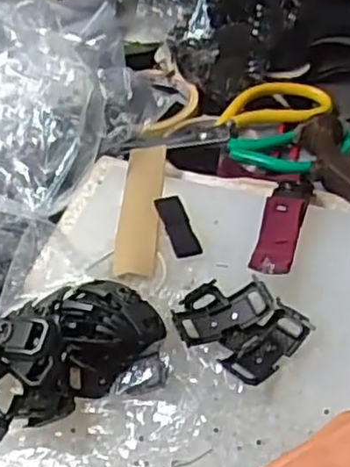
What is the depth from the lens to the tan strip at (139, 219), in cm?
47.1
